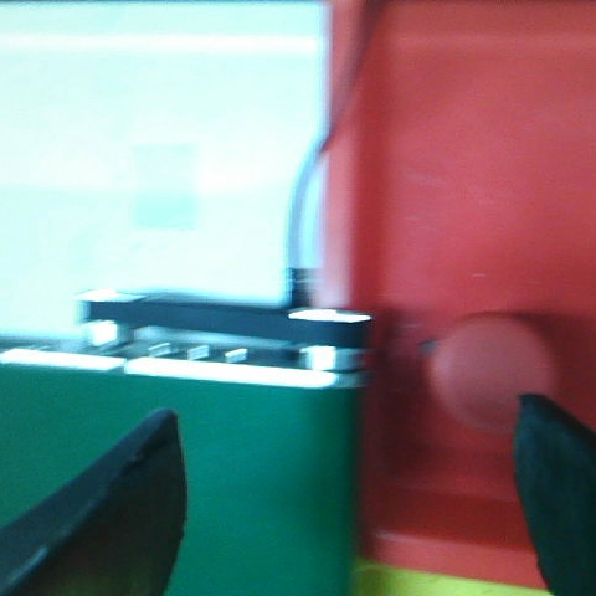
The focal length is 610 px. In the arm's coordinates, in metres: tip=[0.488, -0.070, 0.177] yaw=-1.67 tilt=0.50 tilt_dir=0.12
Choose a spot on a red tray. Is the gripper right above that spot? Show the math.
Red tray: pixel (545, 162)
Spot straight below the gripper: (397, 401)
Error right in the image ≈ 0.066 m
Error up in the image ≈ 0.098 m
Image right, in the arm's axes = (cos(yaw), sin(yaw)) = (cos(-1.67), sin(-1.67)) = (-0.099, -0.995)
Image up, in the arm's axes = (-sin(yaw), cos(yaw)) = (0.995, -0.099)
Move = error right * image right + error up * image up = 0.066 * (-0.099, -0.995) + 0.098 * (0.995, -0.099) = (0.091, -0.075) m
Target = tip + move = (0.488, -0.070) + (0.091, -0.075) = (0.579, -0.145) m
Distance to move = sqrt(0.091^2 + (-0.075)^2) = 0.118 m
Lined up (within 0.02 m)? 0.118 >= 0.02, so no
